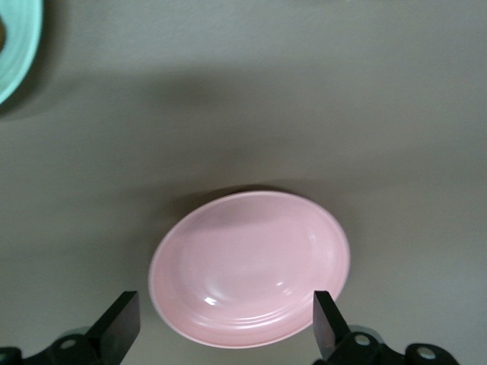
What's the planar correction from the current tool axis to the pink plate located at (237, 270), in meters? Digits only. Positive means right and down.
[0.001, 0.040]
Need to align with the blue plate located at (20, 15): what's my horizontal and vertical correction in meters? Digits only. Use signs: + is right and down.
[-0.132, -0.167]
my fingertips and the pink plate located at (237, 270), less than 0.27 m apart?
yes
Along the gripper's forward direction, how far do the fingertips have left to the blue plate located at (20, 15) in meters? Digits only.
0.036
